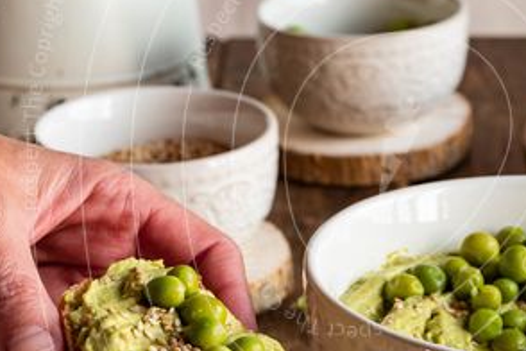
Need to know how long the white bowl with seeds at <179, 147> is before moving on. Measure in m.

0.097 metres.

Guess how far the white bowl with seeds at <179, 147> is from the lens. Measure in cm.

102.0 centimetres.

